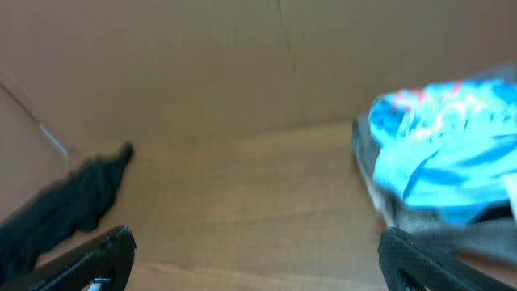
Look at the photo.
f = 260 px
How far ahead, along the approach direction, is the grey garment at (x=487, y=238) from the gripper fingers? 158 mm
Where's the grey garment at (x=487, y=238) relative to the claw, left or right? right
